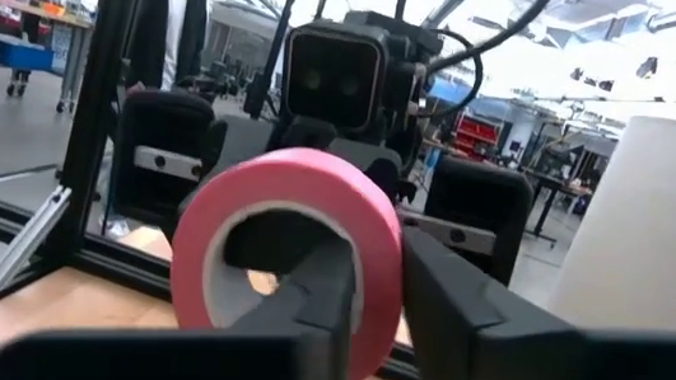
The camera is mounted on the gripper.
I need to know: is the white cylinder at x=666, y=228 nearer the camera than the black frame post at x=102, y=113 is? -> yes
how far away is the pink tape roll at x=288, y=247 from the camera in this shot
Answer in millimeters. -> 108 millimeters
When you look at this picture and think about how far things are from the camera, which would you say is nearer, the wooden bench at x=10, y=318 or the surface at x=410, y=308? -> the surface at x=410, y=308
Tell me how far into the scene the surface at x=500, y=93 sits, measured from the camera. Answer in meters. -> 4.431 meters
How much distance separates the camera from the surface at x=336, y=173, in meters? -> 0.094 meters
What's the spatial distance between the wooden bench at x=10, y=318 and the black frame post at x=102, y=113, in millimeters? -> 254 millimeters
